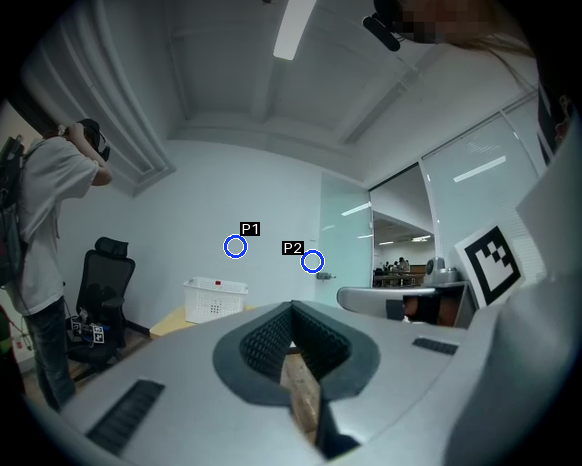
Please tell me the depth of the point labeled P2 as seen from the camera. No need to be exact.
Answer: 5 feet.
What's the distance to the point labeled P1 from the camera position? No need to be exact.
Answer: It's roughly 5 feet from the lens.
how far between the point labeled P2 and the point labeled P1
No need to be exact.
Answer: It comes to 3 feet.
